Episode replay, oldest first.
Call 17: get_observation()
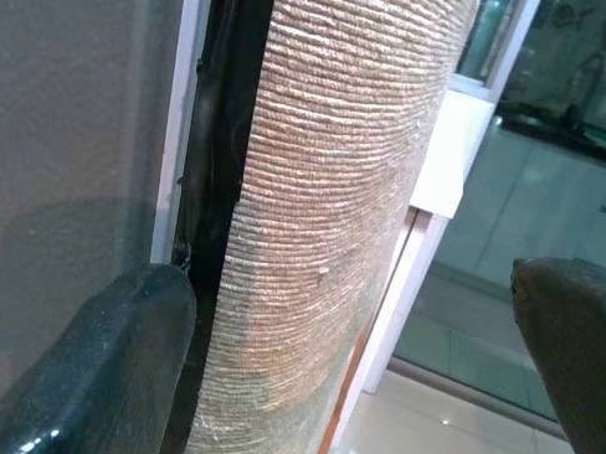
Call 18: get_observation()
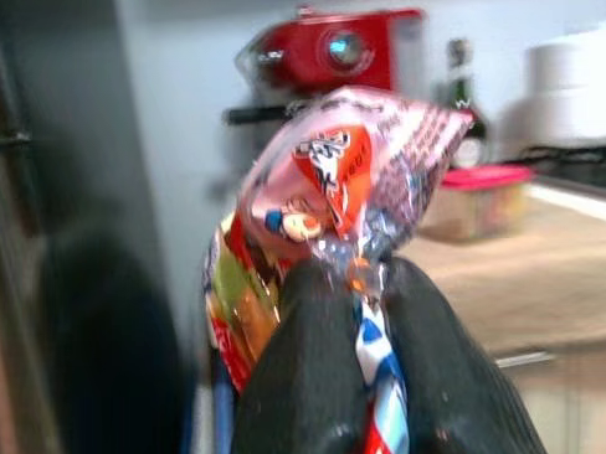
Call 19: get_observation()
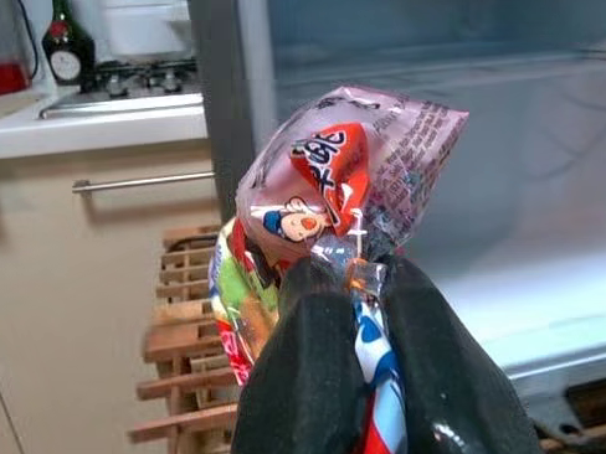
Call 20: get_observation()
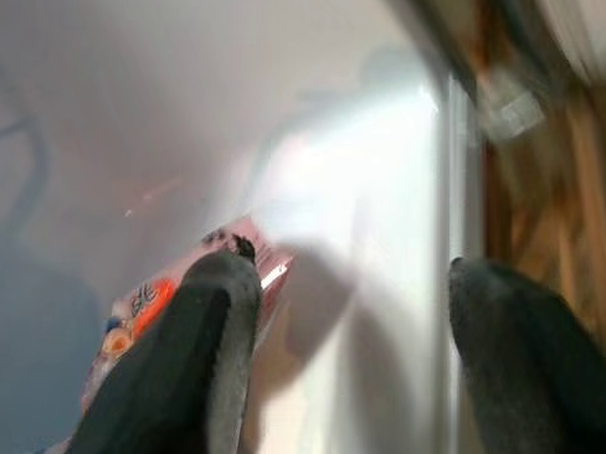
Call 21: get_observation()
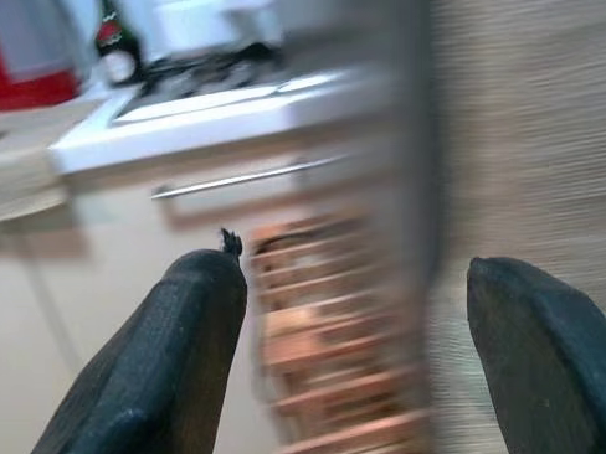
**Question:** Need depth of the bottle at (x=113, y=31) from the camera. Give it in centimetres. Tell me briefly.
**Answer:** Depth: 94.8 cm.

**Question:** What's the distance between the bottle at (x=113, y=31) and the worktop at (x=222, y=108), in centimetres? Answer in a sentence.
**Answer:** I'd say 45.6 cm.

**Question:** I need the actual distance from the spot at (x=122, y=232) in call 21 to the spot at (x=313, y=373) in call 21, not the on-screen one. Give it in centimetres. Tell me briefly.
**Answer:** Around 36.4 cm, point to point.

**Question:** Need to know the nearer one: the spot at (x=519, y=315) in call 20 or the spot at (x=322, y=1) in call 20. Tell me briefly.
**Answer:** the spot at (x=519, y=315) in call 20

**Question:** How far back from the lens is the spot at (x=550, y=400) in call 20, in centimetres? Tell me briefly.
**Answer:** Depth: 6.4 cm.

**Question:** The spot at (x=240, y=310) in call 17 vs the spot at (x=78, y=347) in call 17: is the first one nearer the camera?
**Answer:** no

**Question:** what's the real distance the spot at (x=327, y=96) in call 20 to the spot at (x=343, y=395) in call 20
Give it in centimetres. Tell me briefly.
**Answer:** Just about 10.8 cm.

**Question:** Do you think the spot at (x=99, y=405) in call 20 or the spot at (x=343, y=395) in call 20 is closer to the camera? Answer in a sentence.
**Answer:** The spot at (x=99, y=405) in call 20 is nearer the lens.

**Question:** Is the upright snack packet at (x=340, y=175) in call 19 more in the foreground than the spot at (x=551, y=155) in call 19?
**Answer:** yes

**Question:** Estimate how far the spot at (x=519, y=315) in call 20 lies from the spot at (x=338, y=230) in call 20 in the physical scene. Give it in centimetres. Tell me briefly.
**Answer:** Somewhere around 10.5 cm.

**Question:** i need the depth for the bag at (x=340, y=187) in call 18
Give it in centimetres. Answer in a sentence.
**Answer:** It's 9.3 cm away.

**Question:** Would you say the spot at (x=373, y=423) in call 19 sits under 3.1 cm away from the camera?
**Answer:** no

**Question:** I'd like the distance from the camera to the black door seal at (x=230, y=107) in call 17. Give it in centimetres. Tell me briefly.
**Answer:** Close to 8.9 cm.

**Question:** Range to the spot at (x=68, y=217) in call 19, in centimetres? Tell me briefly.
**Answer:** Estimated at 69.9 cm.

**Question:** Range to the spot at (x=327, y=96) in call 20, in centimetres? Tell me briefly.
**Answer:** Around 19.0 cm.

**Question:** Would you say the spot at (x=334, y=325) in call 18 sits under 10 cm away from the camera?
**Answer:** yes

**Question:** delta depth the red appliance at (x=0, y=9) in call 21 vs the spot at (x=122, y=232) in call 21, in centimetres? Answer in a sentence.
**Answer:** I'd say 17.3 cm.

